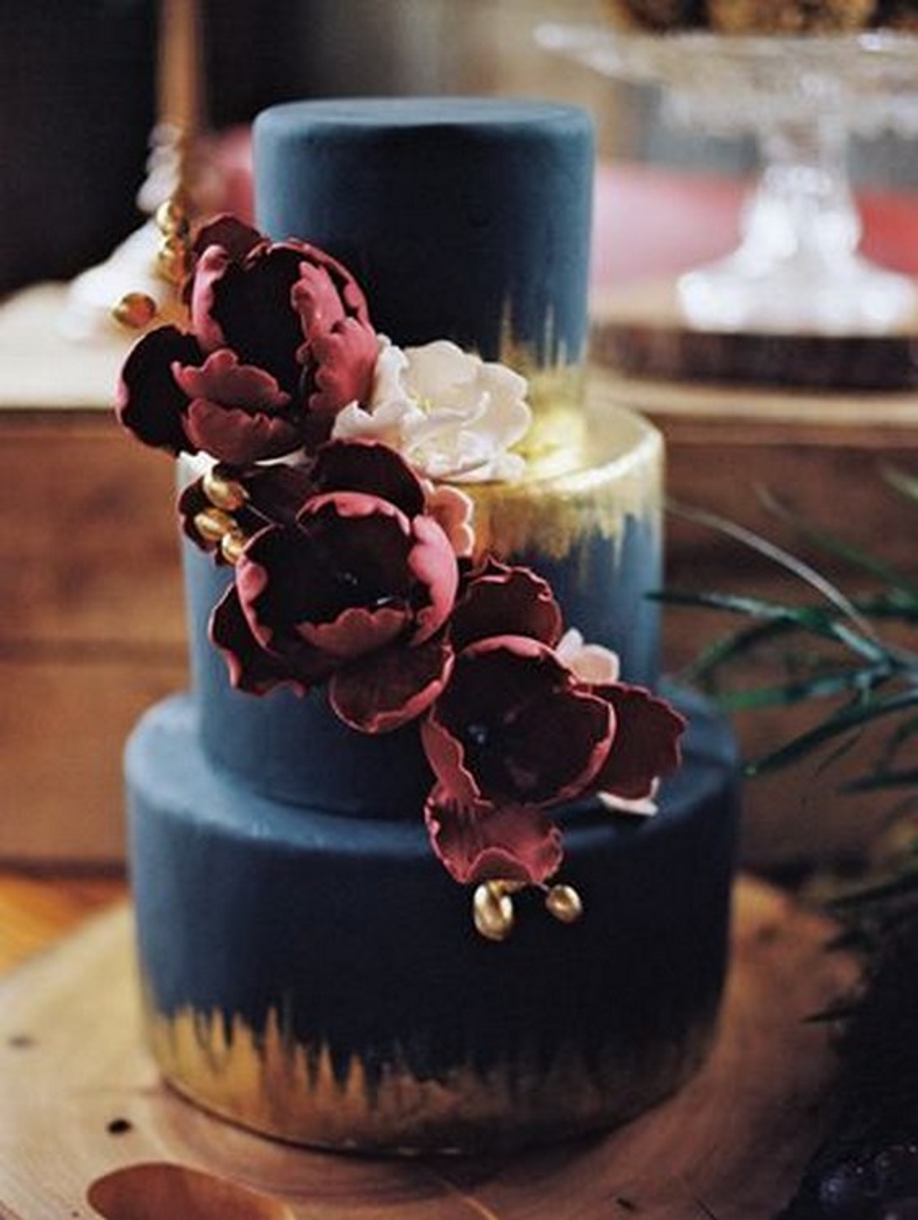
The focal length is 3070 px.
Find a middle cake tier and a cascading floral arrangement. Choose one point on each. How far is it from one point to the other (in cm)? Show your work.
Middle cake tier: at (515, 528), depth ≈ 128.1 cm
Cascading floral arrangement: at (386, 549), depth ≈ 116.8 cm
Gap across the image ≈ 5.2 cm
Depth gap = 128.1 − 116.8 = 11.3 cm
Distance = √(gap across the image² + depth gap²) = √(5.2² + 11.3²) = 12.4 cm
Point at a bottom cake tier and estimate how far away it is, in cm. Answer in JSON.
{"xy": [406, 963], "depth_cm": 129.8}
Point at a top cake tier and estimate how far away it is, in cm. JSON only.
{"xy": [443, 215], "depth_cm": 125.5}
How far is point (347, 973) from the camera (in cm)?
130.2
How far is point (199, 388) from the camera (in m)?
1.19
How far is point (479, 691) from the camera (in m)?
1.21
